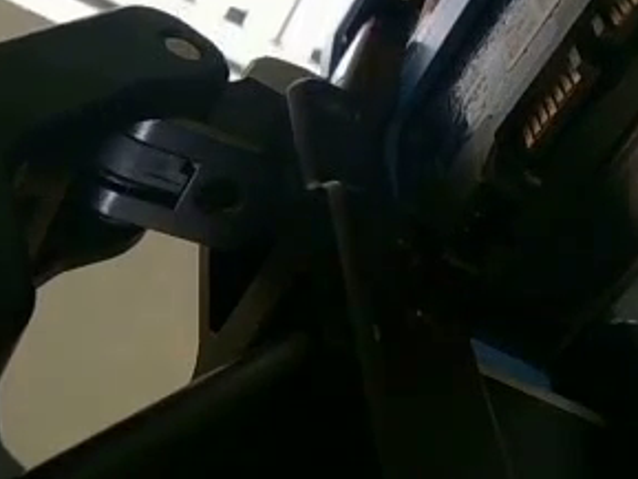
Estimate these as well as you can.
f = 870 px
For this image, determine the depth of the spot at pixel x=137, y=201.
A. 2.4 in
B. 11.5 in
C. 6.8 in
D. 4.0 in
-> D.
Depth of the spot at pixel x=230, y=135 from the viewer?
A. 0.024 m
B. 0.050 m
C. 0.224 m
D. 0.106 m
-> D.
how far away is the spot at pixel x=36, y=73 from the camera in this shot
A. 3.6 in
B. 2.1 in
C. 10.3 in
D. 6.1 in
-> A.
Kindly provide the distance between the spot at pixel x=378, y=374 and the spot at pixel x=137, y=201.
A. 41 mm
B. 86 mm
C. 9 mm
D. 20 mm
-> A.
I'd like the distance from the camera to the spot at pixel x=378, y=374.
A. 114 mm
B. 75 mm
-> B.
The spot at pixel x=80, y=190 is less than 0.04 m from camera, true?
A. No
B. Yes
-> A.
